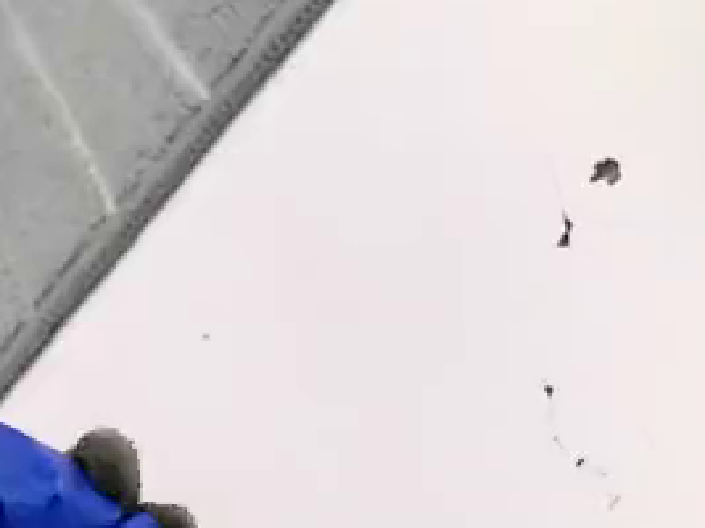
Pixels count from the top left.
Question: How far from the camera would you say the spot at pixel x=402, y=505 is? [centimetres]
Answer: roughly 16.0 cm

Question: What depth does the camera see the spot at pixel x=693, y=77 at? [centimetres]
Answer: roughly 15.9 cm

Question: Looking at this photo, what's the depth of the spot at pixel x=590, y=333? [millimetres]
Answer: roughly 153 mm

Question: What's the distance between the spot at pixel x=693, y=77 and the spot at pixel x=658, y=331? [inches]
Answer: roughly 1.3 in

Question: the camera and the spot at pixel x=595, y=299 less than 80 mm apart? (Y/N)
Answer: N

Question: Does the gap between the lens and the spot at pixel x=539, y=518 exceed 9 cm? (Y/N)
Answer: Y

